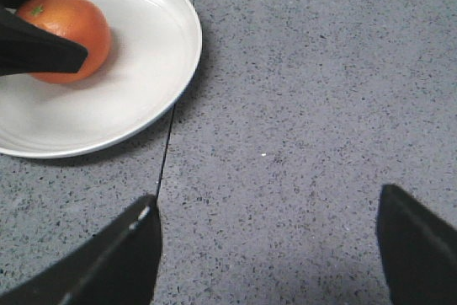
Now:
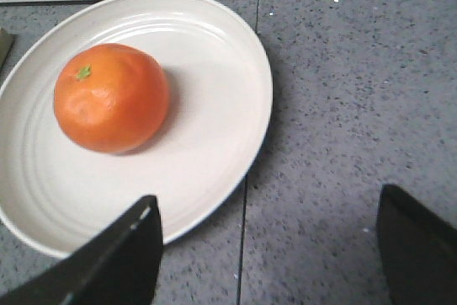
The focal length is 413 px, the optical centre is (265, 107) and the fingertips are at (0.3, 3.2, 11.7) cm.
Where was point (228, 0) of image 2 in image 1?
out of view
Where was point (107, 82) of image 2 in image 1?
[58, 18]
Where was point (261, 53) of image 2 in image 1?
[196, 22]
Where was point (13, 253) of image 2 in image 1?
out of view
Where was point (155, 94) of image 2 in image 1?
[99, 37]
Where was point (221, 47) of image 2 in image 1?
[161, 15]
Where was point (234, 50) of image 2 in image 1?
[172, 17]
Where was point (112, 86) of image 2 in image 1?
[62, 21]
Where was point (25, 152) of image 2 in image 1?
out of view
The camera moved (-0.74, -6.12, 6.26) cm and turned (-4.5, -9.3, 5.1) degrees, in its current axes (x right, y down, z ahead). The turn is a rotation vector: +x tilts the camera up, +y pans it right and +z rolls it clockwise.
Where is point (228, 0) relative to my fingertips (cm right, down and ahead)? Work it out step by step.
Same point in image 1: out of view, so can't triangulate
Depth by eye ~ 35.0 cm
Right of the camera = (x - centre x) * depth / focal length = (228 - 265) * 35.0 / 413 = -3.1 cm
Down from the camera = (y - centre y) * depth / focal length = (0 - 107) * 35.0 / 413 = -9.1 cm
Offset = (right, down, depth) - fingertips = (-3.1, -9.1, 35.0) - (0.3, 3.2, 11.7) = (-3.4, -12.3, 23.3) cm
Would the fingertips close on that exact spot? no
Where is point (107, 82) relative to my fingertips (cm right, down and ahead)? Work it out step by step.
Same point in image 1: (58, 18)
Lens distortion: small
Corrected for the turn = (58, 18) rotated by (4.5, 9.3, -5.1) degrees = (125, 6)
Parallax in y = 6 - 82 = -76 px
Pixels from centre = 6 - 107 = -101 px
Depth = (focal length * move down - pixels from centre * move ahead) / parallax = (413 * (-6.12) - (-101) * 6.26) / (-76) = (-2527.56 - (-632.26)) / (-76) = -1895.3 / (-76) = 24.9 cm
Right of the camera = (x - centre x) * depth / focal length = (107 - 265) * 24.9 / 413 = -9.5 cm
Down from the camera = (y - centre y) * depth / focal length = (82 - 107) * 24.9 / 413 = -1.5 cm
Offset = (right, down, depth) - fingertips = (-9.5, -1.5, 24.9) - (0.3, 3.2, 11.7) = (-9.8, -4.7, 13.2) cm
Would the fingertips close on that exact spot? no
